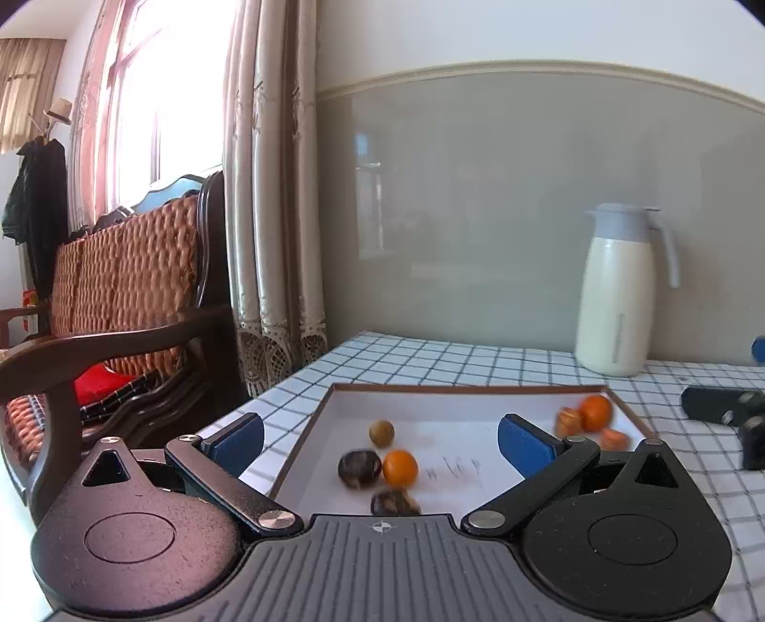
> Splitting the image with a vertical line between the dark fruit at pixel (359, 467) and the cream thermos jug, is the dark fruit at pixel (359, 467) in the right or left part? Return JSON.
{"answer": "left"}
> In image pixels, stepping by dx = x of the dark fruit at pixel (359, 467) minus x of the cream thermos jug moves you which way, right or left? Return JSON.
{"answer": "left"}
> Suppose someone stood far beyond both objects, looking straight back toward the camera. Which would be farther from them, the dark fruit at pixel (359, 467) or the cream thermos jug? Return JSON.
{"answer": "the dark fruit"}
> If you set aside whichever of the dark fruit at pixel (359, 467) and the cream thermos jug is farther from the camera, is the cream thermos jug what remains? Return JSON.
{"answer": "no"}
